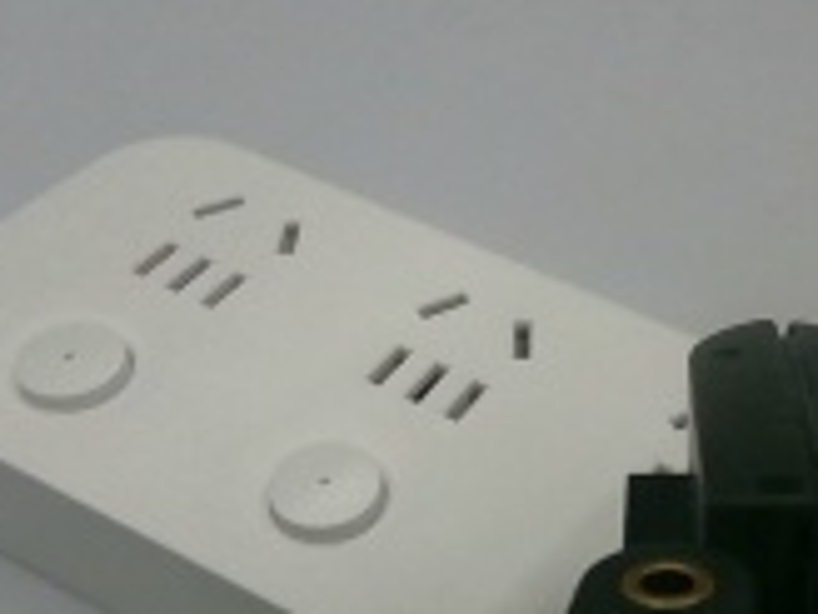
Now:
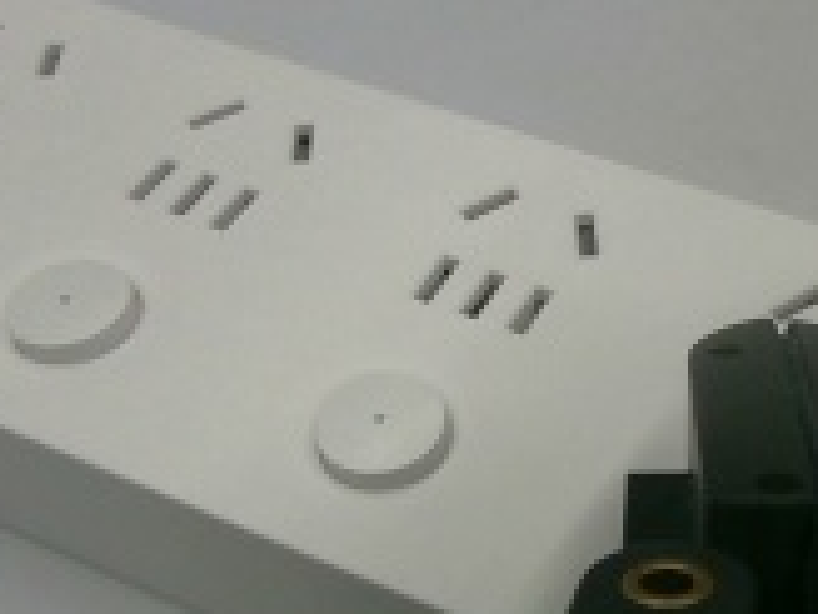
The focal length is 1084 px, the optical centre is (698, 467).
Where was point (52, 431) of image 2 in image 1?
[279, 601]
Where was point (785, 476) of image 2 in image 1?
on the gripper
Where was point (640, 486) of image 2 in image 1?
on the gripper
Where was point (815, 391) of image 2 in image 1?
on the gripper
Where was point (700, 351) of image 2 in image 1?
on the gripper
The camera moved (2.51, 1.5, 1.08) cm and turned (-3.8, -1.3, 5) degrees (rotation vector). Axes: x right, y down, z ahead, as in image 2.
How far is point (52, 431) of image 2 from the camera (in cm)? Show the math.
Same point in image 1: (279, 601)
Lens distortion: small
With the camera's turn undone = (279, 601) rotated by (3.8, 1.3, -5) degrees = (320, 562)
Shift in x = 320 - 52 = 268 px
Pixels from centre = 320 - 698 = -378 px
Depth = (focal length * move right - pixels from centre * move ahead) / shift = (1084 * 2.51 - (-378) * 1.08) / 268 = (2720.84 - (-408.24)) / 268 = 3129.08 / 268 = 11.7 cm
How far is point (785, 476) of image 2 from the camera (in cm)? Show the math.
Same point in image 1: it moves with the camera, so can't triangulate
Estimated depth ≈ 8.5 cm
